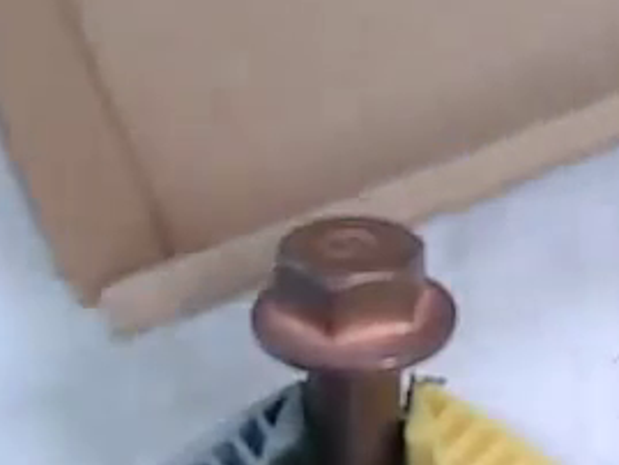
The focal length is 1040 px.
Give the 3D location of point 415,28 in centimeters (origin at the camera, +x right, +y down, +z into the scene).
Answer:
(1.8, -3.4, 17.4)

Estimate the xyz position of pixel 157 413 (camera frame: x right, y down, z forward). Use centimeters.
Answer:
(-2.5, 3.0, 17.8)

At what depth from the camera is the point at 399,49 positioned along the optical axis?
0.571 ft

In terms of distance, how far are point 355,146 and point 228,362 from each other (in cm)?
4.2

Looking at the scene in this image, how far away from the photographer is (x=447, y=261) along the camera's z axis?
17.1 cm

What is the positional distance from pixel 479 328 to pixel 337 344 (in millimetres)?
66

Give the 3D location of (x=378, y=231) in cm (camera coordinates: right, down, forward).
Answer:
(0.7, 0.0, 11.2)

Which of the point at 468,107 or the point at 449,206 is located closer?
the point at 449,206

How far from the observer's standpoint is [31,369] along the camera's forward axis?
18.2 centimetres

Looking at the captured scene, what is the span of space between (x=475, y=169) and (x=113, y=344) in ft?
0.261

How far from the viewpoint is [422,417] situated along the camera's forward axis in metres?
0.121

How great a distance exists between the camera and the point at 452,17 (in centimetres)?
17.3

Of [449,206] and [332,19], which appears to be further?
[332,19]

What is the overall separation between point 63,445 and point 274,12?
0.267 feet

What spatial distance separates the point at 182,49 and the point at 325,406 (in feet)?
0.275

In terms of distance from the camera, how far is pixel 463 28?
17.3 centimetres

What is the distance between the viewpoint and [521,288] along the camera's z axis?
0.169 metres

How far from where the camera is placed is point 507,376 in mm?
168

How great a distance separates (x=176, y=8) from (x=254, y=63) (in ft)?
0.055

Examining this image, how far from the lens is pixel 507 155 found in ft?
0.415
